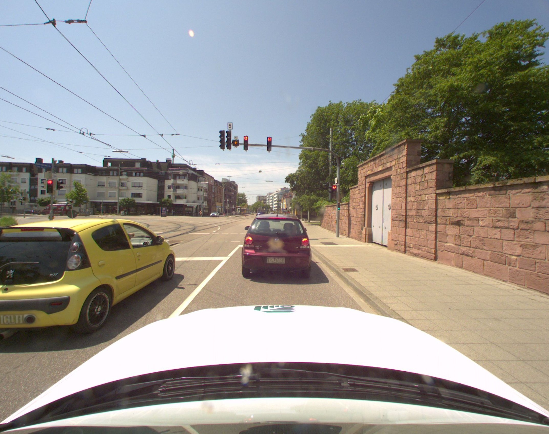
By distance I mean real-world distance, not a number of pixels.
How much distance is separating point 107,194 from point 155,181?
12180mm

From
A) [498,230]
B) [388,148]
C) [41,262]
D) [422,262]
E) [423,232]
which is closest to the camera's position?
[41,262]

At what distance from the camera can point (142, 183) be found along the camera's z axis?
6472 centimetres

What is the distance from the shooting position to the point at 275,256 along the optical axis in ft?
17.8

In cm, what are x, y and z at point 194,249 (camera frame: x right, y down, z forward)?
(-316, 127, 977)

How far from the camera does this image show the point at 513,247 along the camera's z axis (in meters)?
4.83

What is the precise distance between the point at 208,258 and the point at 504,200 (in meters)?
7.47

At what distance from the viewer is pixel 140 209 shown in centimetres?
6866

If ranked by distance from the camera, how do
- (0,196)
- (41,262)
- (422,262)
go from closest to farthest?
1. (41,262)
2. (422,262)
3. (0,196)

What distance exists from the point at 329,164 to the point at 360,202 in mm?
12806

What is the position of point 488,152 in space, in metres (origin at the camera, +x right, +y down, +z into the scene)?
(9.72, -2.90, 11.42)

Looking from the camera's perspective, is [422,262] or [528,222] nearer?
[528,222]

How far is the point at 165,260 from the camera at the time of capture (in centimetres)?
533

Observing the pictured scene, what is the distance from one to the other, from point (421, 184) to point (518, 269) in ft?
11.6

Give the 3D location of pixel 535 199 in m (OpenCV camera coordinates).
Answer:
(4.55, -0.30, 4.42)

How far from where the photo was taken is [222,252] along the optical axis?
9.20m

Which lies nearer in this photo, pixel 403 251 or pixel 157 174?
pixel 403 251

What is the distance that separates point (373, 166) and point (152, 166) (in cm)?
7293

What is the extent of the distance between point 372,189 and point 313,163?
13156mm

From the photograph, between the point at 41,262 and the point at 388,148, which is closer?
the point at 41,262

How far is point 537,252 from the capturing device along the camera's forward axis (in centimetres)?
440

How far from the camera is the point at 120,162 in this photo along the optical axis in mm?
67314

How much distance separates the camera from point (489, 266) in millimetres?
5362
